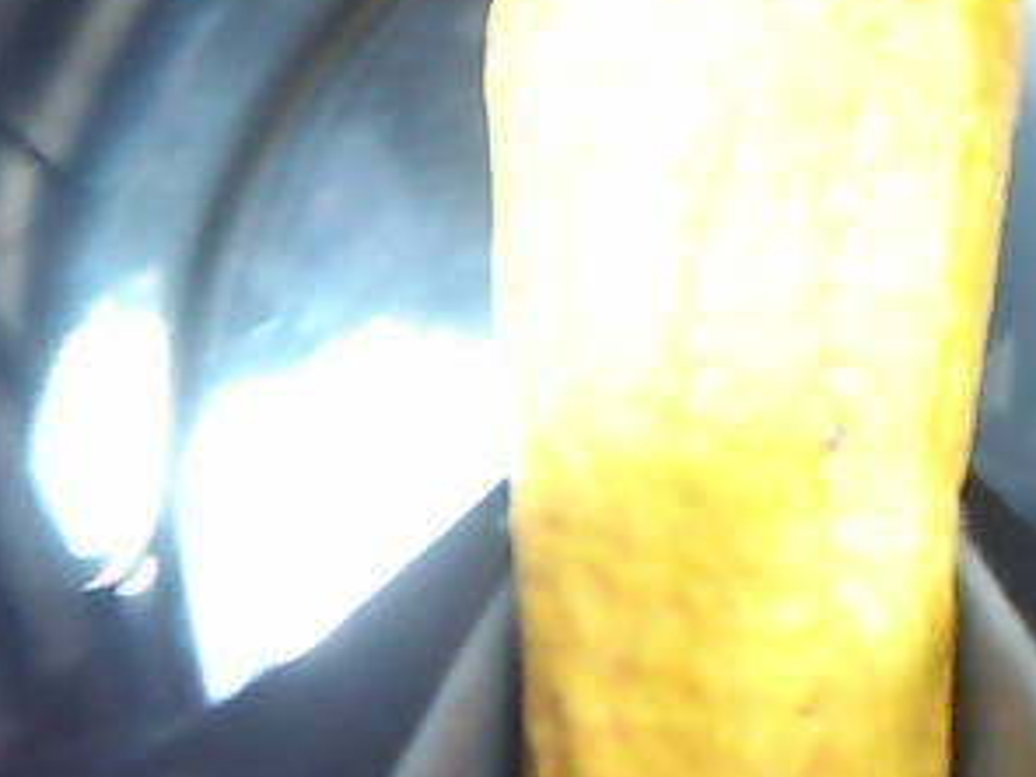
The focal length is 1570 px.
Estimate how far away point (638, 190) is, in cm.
10.0
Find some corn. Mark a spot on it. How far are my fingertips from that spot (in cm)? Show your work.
Where the fingertips would meet: pixel (733, 499), depth ≈ 13.4 cm
Corn: pixel (750, 414), depth ≈ 9.9 cm
Ahead = object depth - fingertip depth = 9.9 - 13.4 = -3.5 cm
Right of the fingertips ≈ 0.1 cm
Down from the fingertips ≈ -1.2 cm
Distance = sqrt(ahead^2 + right^2 + down^2) = sqrt((-3.5)^2 + 0.1^2 + (-1.2)^2) = 3.7 cm
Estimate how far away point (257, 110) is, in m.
0.16
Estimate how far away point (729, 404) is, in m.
0.10
